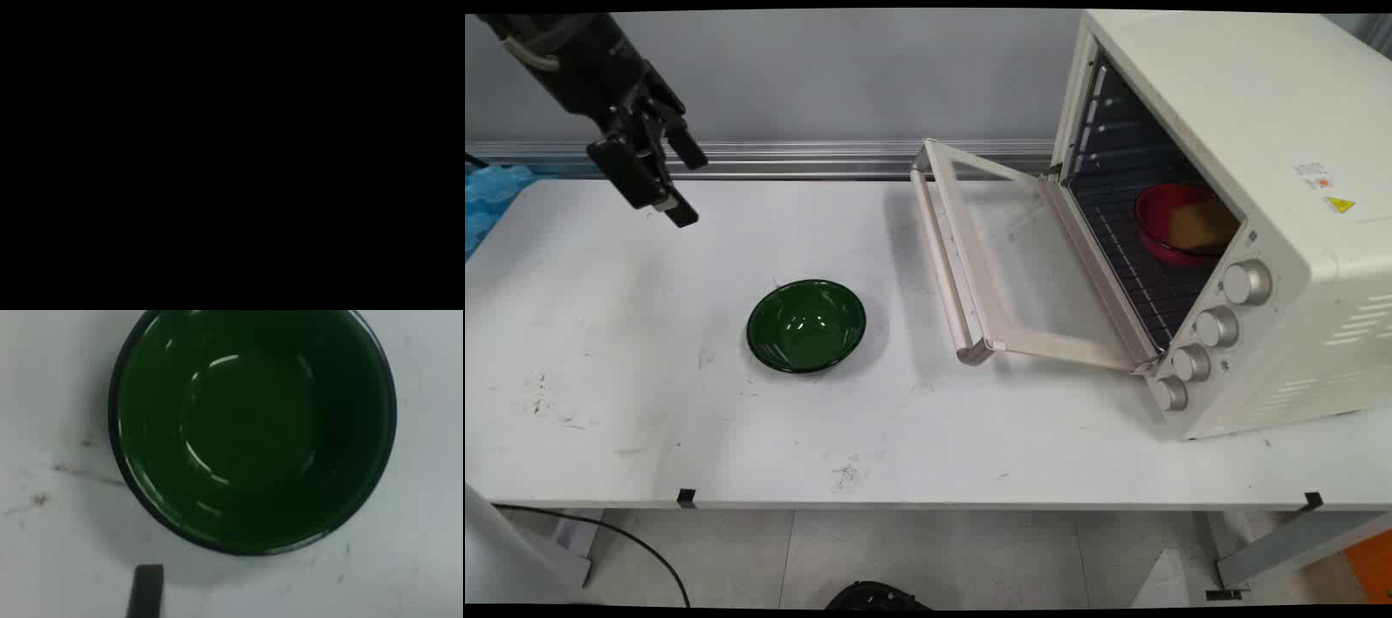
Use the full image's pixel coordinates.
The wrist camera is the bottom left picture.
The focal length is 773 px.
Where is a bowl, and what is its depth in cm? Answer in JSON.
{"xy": [254, 408], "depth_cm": 47.3}
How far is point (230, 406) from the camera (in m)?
0.472
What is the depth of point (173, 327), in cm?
43.2
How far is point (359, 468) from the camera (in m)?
0.441
